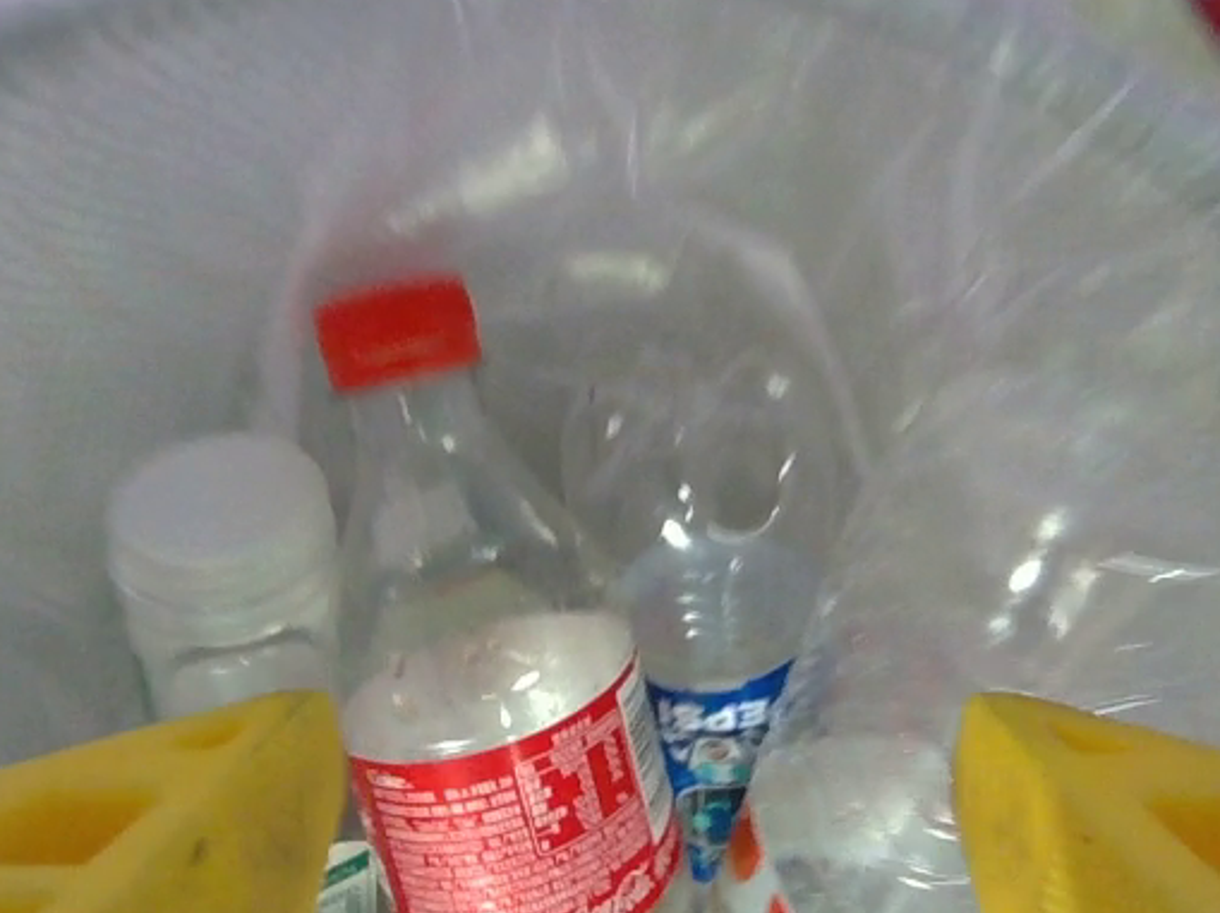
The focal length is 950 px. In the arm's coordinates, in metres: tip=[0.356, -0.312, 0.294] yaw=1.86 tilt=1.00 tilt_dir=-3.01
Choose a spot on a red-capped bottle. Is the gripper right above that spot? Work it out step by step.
Red-capped bottle: at (509, 780)
Spot straight below the gripper: (535, 757)
Offset right in the image ~ -0.004 m
Offset up in the image ~ -0.004 m
Image right, in the arm's axes = (cos(yaw), sin(yaw)) = (cos(1.86), sin(1.86)) = (-0.285, 0.958)
Image up, in the arm's axes = (-sin(yaw), cos(yaw)) = (-0.958, -0.285)
Move = offset right * image right + offset up * image up = -0.004 * (-0.285, 0.958) + (-0.004) * (-0.958, -0.285) = (0.005, -0.003) m
Goal = tip + move = (0.356, -0.312) + (0.005, -0.003) = (0.361, -0.315) m
Distance to move = sqrt(0.005**2 + (-0.003)**2) = 0.006 m
Lined up (within 0.02 m)? 0.006 < 0.02, so yes
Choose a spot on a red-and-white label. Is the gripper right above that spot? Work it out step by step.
Red-and-white label: at (530, 847)
Spot straight below the gripper: (535, 757)
Offset right in the image ~ 0.001 m
Offset up in the image ~ -0.014 m
Image right, in the arm's axes = (cos(yaw), sin(yaw)) = (cos(1.86), sin(1.86)) = (-0.285, 0.958)
Image up, in the arm's axes = (-sin(yaw), cos(yaw)) = (-0.958, -0.285)
Move = offset right * image right + offset up * image up = 0.001 * (-0.285, 0.958) + (-0.014) * (-0.958, -0.285) = (0.013, 0.005) m
Goal = tip + move = (0.356, -0.312) + (0.013, 0.005) = (0.369, -0.307) m
Distance to move = sqrt(0.013**2 + 0.005**2) = 0.014 m
Lined up (within 0.02 m)? 0.014 < 0.02, so yes
